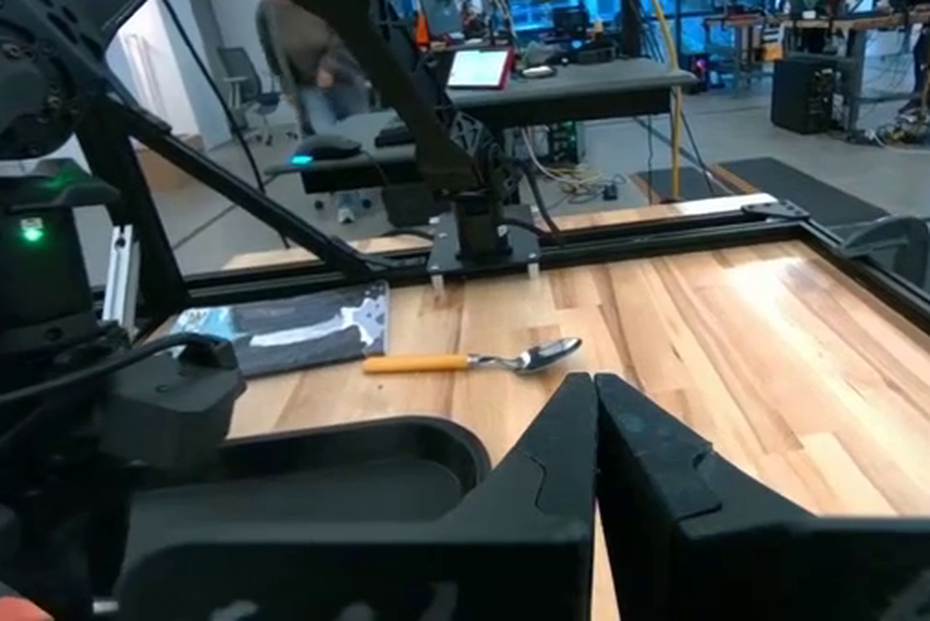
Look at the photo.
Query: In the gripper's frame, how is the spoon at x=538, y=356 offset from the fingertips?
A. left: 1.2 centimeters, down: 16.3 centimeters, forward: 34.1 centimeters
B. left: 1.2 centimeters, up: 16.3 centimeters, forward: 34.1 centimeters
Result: A
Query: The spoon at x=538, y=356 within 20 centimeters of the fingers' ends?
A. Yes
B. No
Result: B
